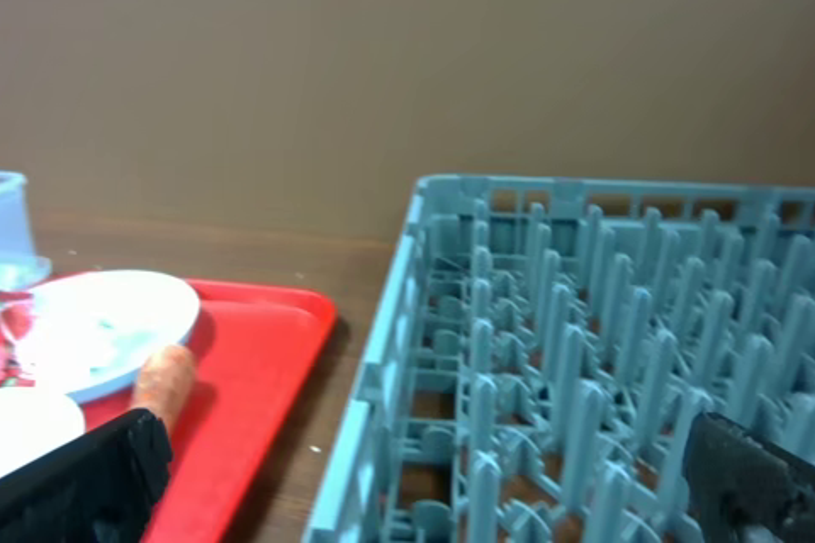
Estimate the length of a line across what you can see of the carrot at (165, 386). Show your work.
Real size ~ 3.4 cm
Opposite edges: (139, 375), (188, 396)
Apparent size = sqrt((188 - 139)**2 + (396 - 375)**2) = 53 px
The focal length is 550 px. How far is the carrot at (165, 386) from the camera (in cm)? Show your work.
Distance = focal length * real size / apparent size = 550 * 3.4 / 53 = 35.3 cm
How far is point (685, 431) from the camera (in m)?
0.28
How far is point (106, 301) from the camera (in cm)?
49.9
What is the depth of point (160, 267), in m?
0.59
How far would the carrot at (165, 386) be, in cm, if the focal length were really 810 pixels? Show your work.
Distance = focal length * real size / apparent size = 810 * 3.4 / 53 = 52.0 cm
